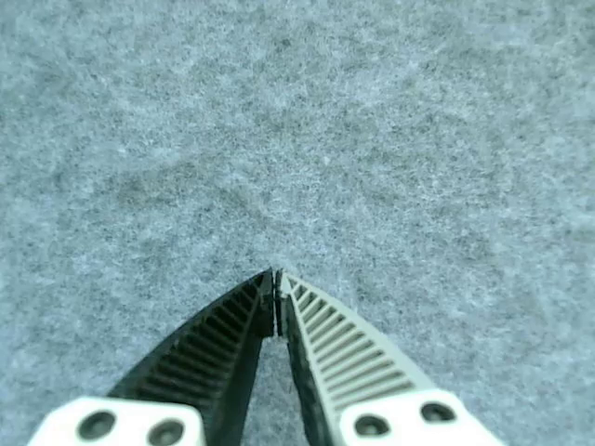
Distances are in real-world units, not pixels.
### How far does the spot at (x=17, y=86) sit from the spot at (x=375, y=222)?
124mm.

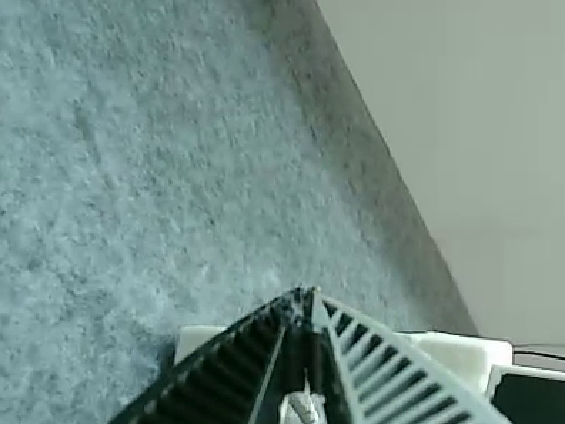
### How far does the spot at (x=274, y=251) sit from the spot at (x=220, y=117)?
73mm.

